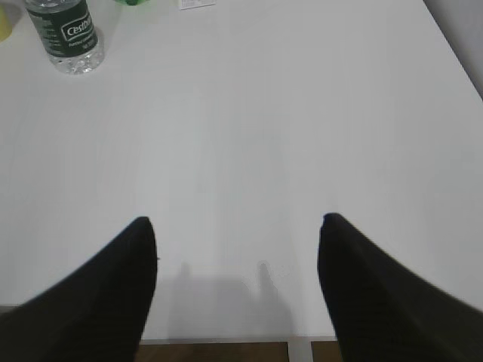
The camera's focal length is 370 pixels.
gripper tip distance to the cestbon @ (64,36) (metres):
0.349
